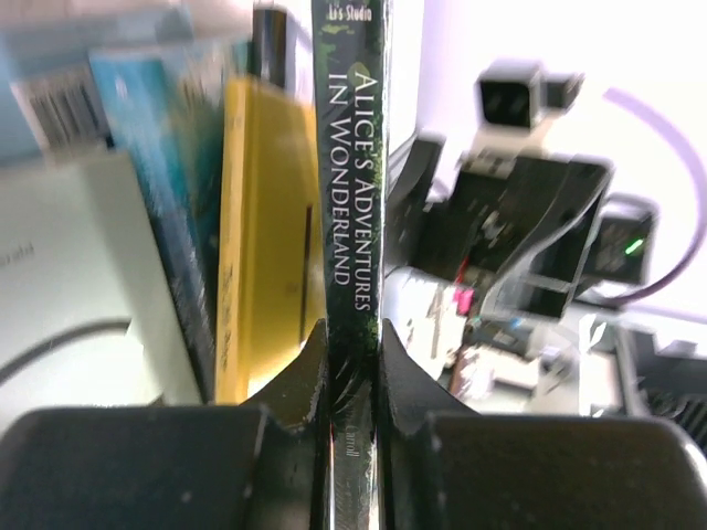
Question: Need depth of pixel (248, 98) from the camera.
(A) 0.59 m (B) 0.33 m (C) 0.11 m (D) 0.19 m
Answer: D

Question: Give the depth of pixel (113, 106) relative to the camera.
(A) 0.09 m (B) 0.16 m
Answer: B

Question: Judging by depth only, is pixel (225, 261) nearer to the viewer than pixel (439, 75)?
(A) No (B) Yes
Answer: B

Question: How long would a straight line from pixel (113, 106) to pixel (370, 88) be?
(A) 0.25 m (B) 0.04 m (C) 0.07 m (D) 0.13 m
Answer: D

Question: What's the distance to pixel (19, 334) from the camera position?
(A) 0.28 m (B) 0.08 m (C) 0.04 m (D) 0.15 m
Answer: D

